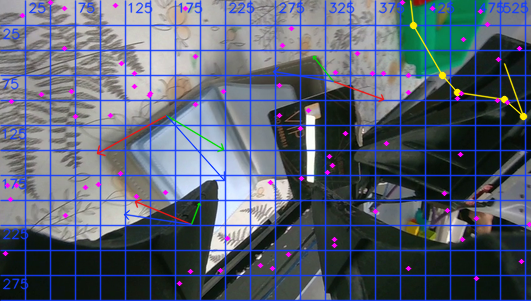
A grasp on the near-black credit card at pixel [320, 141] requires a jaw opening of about 0.054m.
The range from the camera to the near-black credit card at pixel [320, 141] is 0.175m.
